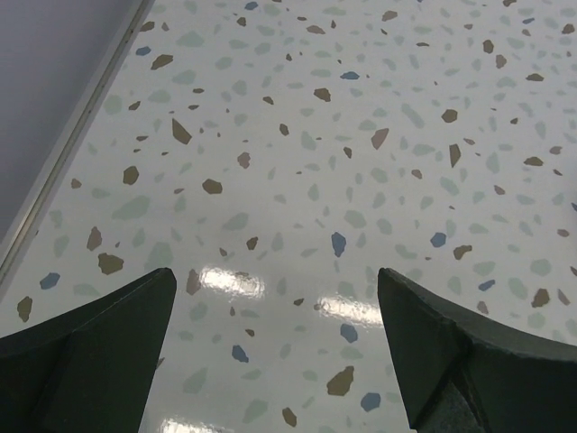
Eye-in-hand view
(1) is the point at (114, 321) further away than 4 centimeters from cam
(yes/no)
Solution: yes
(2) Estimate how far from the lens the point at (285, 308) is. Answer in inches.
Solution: 11.1 inches
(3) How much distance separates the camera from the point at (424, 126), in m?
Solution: 0.348 meters
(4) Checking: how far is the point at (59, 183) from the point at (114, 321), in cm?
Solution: 28.0 centimeters
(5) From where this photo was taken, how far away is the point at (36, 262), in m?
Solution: 0.287 meters
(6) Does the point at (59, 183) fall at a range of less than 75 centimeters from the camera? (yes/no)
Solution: yes
